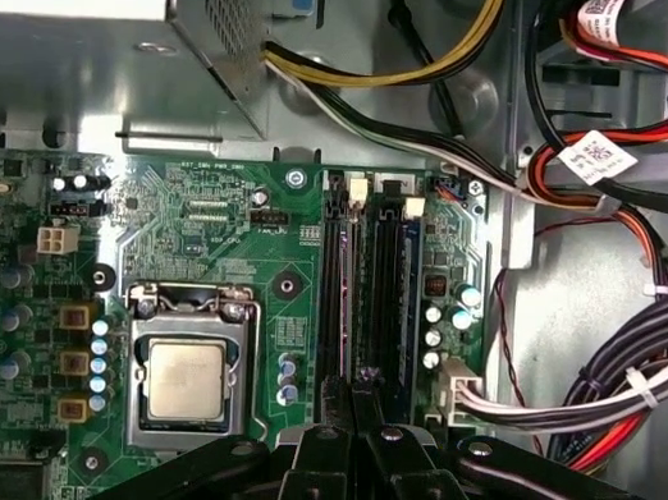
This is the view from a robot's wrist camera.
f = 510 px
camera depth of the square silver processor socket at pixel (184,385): 198 mm
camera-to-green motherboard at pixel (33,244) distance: 198 mm
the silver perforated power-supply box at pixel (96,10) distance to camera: 62 mm
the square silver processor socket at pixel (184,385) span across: 30 mm
